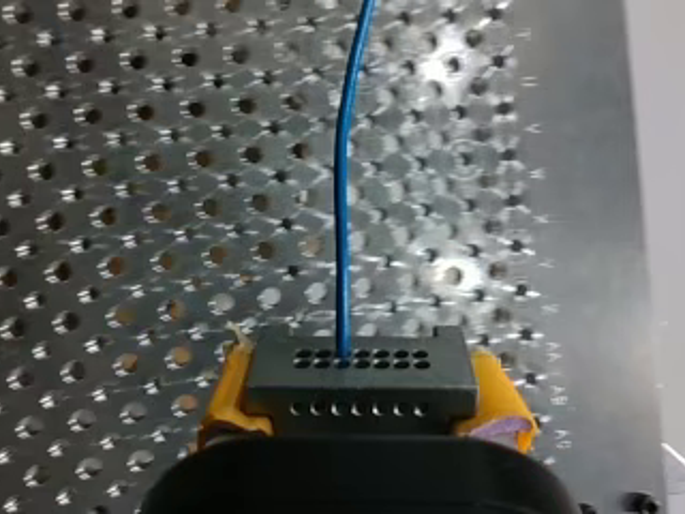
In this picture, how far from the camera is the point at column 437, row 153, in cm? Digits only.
27.7

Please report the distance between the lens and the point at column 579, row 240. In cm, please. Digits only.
28.7

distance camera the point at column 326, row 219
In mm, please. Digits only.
271

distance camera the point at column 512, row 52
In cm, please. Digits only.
28.1

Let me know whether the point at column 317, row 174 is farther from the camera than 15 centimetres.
yes

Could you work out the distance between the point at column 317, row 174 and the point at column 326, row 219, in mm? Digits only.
19

